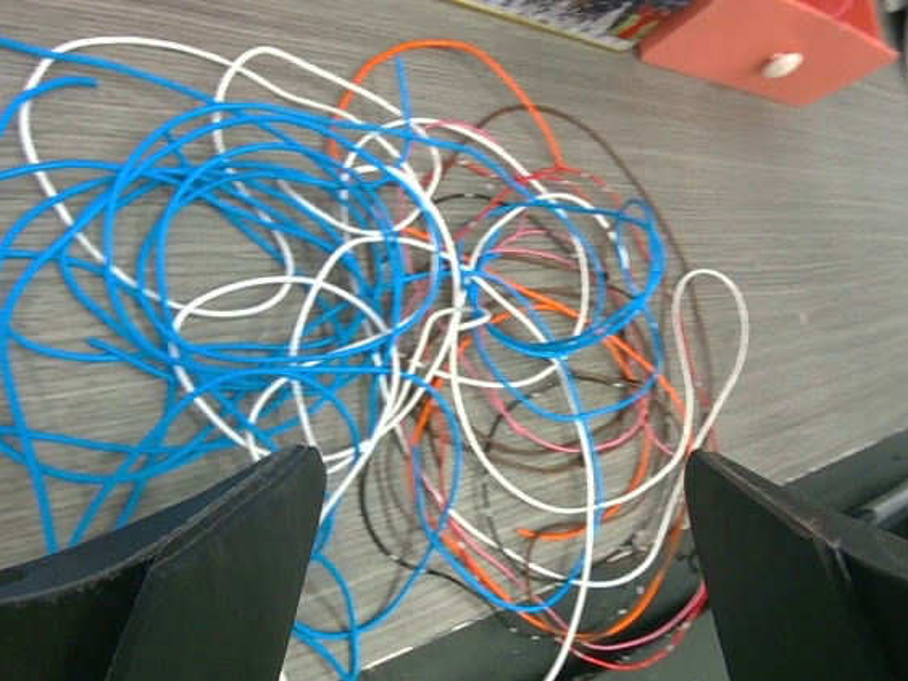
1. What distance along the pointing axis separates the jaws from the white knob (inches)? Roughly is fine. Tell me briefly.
About 12 in along the axis.
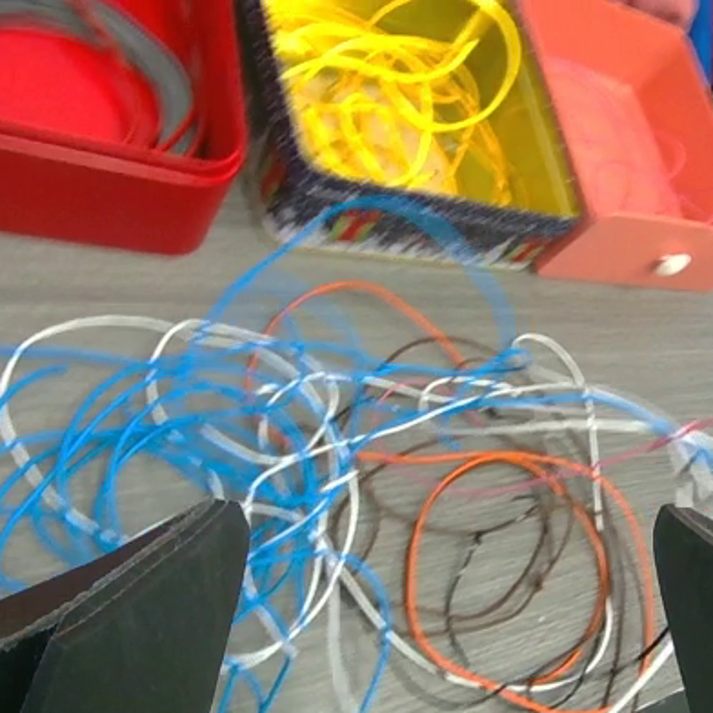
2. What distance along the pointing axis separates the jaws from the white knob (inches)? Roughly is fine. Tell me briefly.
About 12 in along the axis.
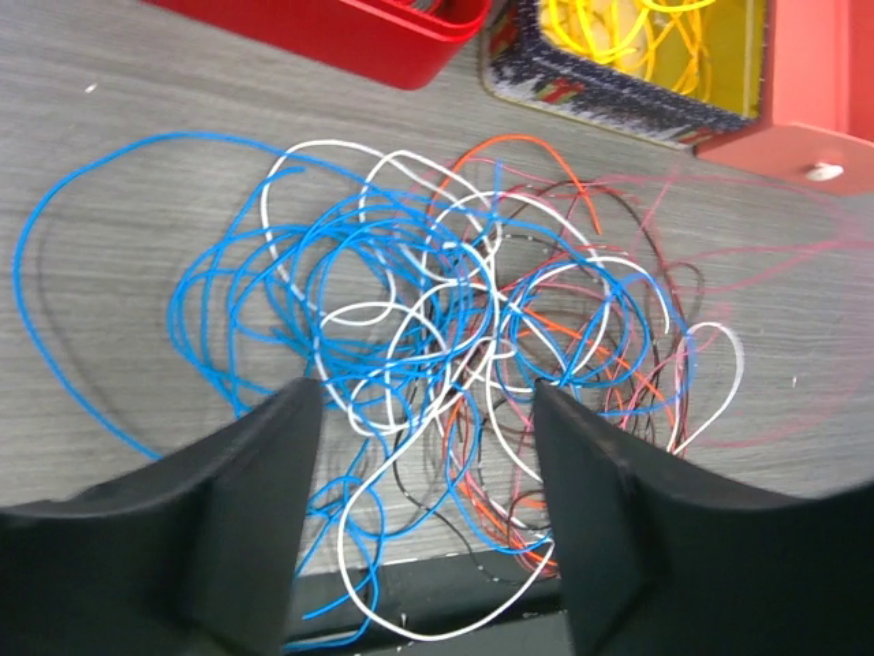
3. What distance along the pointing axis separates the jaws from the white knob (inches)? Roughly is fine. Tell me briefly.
About 9 in along the axis.
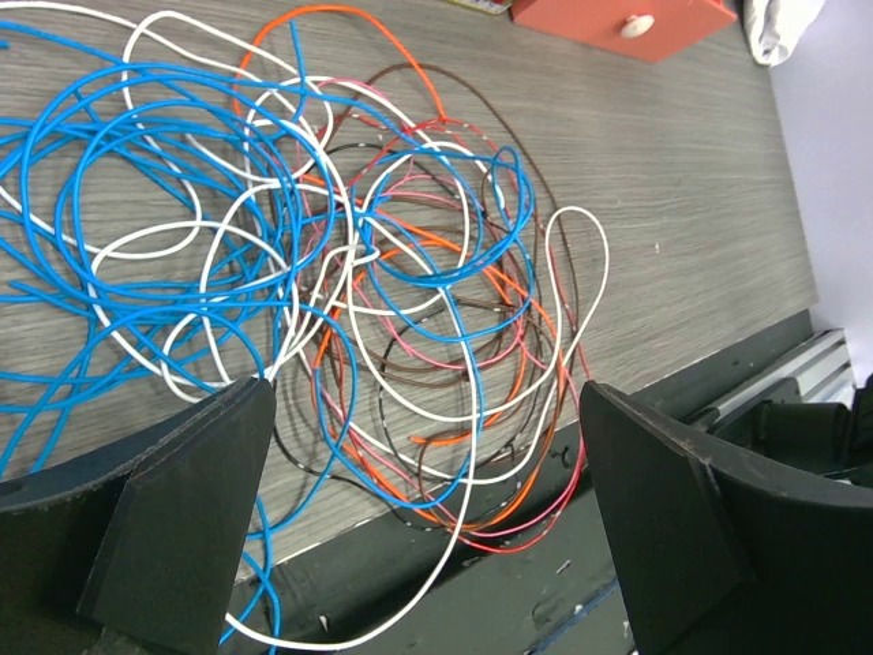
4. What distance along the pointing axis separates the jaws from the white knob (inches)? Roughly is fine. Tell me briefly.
About 12 in along the axis.
